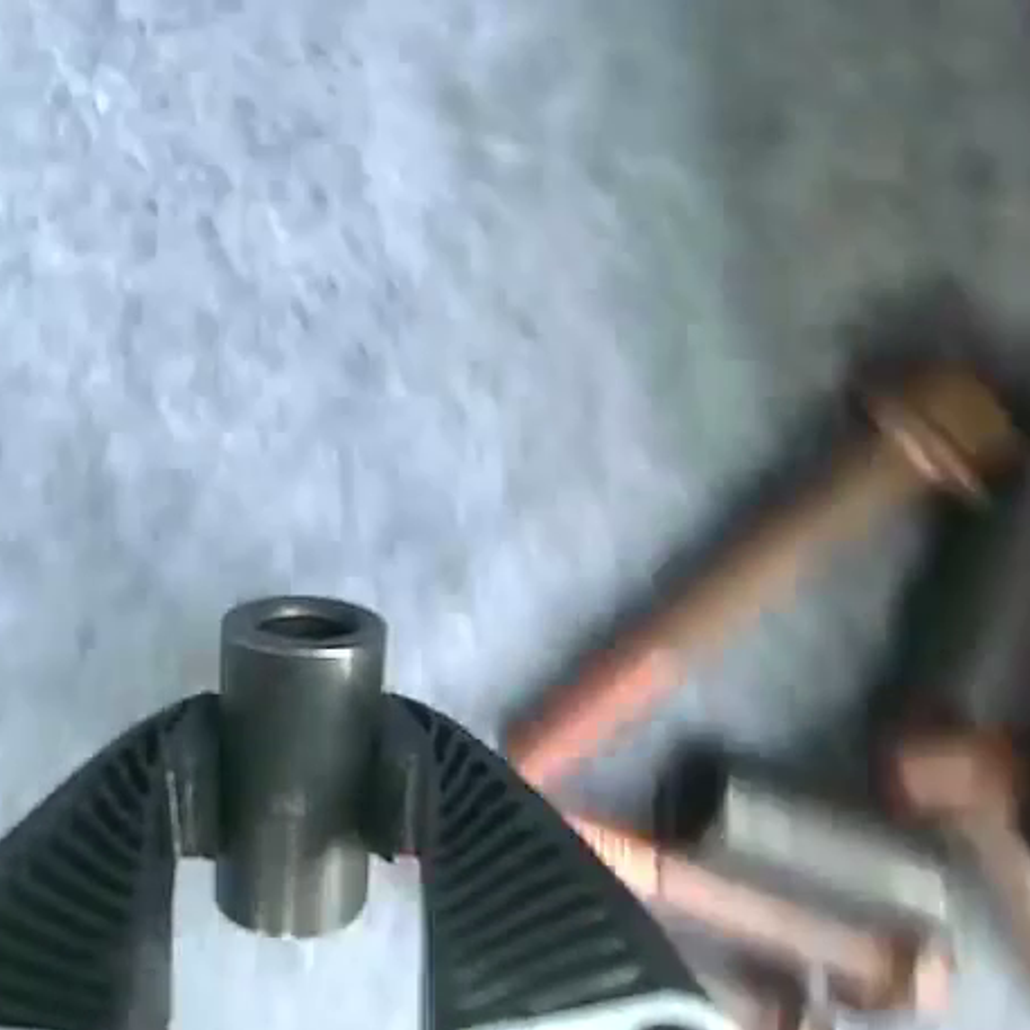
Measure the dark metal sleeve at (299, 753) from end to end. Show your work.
Physical span ≈ 3.8 cm
Endpoints: (295, 936), (304, 598)
Apparent span = sqrt((304 - 295)^2 + (936 - 598)^2) = 338 px
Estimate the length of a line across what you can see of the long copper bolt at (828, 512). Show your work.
Physical span ≈ 7.3 cm
Endpoints: (542, 705), (996, 399)
Apparent span = sqrt((996 - 542)^2 + (705 - 399)^2) = 547 px
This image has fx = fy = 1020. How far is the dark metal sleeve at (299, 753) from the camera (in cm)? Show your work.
Depth = focal length * physical span / apparent span = 1020 * 3.8 / 338 = 11.5 cm
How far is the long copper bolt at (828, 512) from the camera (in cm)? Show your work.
Depth = focal length * physical span / apparent span = 1020 * 7.3 / 547 = 13.6 cm
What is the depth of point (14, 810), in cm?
15.0
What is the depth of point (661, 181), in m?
0.133
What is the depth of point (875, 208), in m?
0.137
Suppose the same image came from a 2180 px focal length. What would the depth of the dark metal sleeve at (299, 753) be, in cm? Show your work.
Depth = focal length * physical span / apparent span = 2180 * 3.8 / 338 = 24.5 cm
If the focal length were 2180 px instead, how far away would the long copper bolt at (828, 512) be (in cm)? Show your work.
Depth = focal length * physical span / apparent span = 2180 * 7.3 / 547 = 29.1 cm
